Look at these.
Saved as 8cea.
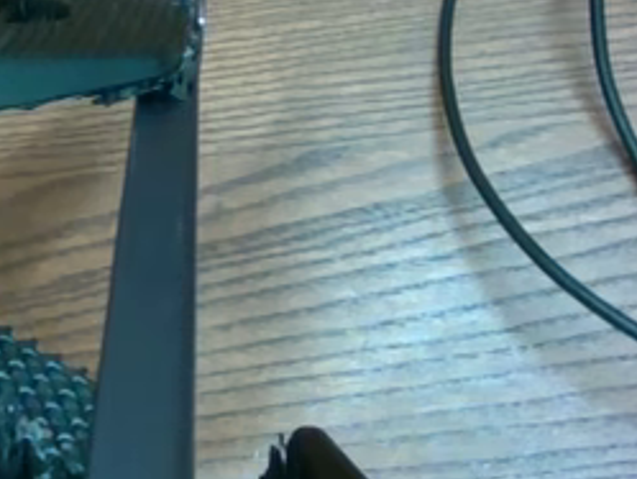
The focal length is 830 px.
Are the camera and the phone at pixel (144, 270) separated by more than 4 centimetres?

yes

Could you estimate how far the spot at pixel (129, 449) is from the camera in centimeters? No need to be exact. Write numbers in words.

seven centimetres

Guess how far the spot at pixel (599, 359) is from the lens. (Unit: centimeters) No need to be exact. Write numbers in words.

twenty-nine centimetres

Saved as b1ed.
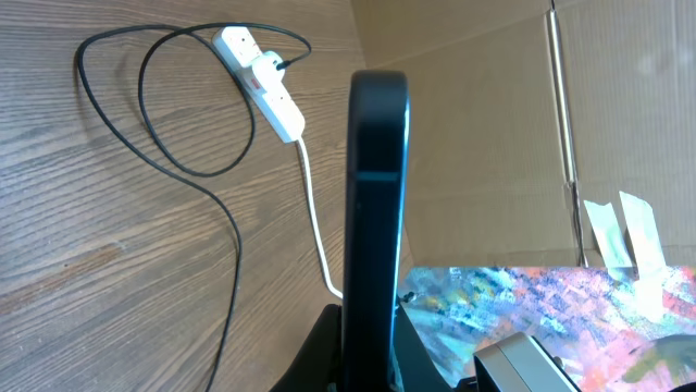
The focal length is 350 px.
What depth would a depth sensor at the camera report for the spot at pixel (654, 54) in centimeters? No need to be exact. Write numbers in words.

seventy centimetres

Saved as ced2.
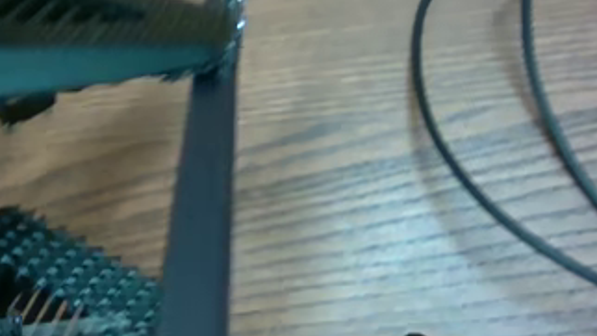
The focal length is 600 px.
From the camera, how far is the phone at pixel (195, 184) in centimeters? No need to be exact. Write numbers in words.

eight centimetres

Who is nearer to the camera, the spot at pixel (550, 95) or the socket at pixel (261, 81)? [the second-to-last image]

the socket at pixel (261, 81)

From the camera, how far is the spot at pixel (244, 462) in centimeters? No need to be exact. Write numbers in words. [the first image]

twenty-eight centimetres

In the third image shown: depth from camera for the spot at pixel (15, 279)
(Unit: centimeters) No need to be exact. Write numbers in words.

sixteen centimetres

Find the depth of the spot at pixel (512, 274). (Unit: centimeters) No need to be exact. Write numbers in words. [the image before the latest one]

ninety-nine centimetres

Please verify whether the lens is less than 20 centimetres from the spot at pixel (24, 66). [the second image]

no

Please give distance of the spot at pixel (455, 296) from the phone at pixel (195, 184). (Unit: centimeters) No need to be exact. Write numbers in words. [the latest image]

twenty-two centimetres

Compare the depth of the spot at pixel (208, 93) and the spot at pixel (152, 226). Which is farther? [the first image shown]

the spot at pixel (208, 93)

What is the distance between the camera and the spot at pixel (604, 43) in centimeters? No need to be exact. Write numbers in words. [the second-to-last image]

seventy-three centimetres

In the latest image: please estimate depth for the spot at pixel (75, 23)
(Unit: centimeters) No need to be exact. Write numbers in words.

ten centimetres

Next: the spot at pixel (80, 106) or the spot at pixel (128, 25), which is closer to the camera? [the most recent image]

the spot at pixel (128, 25)

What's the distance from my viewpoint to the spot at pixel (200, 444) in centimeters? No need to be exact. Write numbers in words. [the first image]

twenty-eight centimetres

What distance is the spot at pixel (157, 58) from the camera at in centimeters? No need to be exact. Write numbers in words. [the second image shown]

forty-five centimetres

